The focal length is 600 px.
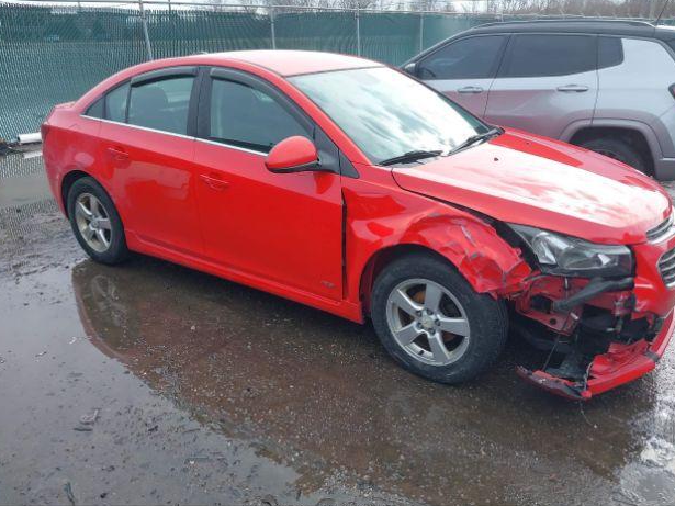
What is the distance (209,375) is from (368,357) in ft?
3.11

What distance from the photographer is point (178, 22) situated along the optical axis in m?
11.6

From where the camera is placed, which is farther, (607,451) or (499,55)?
(499,55)

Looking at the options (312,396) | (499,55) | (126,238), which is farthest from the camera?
(499,55)

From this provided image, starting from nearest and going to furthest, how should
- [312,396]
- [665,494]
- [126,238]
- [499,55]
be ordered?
[665,494]
[312,396]
[126,238]
[499,55]

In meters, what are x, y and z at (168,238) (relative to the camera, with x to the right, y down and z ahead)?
(-1.23, -0.10, 4.36)

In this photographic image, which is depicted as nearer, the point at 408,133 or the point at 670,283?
the point at 670,283

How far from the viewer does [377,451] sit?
2845 millimetres

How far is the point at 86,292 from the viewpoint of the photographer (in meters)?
4.57

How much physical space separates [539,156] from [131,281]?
317cm

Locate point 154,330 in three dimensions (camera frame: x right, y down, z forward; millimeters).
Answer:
(-1223, 520, 3986)

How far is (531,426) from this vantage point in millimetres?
3000

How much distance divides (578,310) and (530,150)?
1299 millimetres

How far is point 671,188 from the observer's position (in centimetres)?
709

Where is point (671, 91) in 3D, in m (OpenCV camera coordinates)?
(3.18, -1.54, 5.69)

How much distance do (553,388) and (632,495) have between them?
56 centimetres

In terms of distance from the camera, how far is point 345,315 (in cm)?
357

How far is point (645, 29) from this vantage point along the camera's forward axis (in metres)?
5.96

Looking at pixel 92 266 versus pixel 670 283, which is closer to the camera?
pixel 670 283

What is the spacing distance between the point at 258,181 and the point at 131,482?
1.80 m

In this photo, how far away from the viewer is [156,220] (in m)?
4.36

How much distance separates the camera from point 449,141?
3854mm

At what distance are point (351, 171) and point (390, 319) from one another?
0.86m
